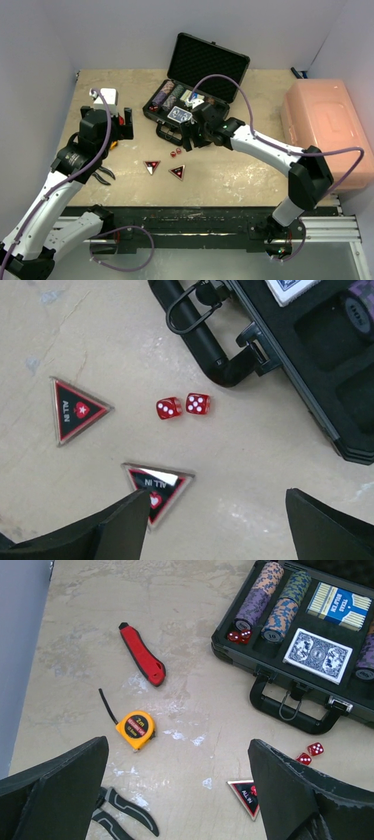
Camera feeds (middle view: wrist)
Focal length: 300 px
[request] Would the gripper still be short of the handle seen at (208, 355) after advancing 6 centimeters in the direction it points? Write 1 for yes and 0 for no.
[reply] 1
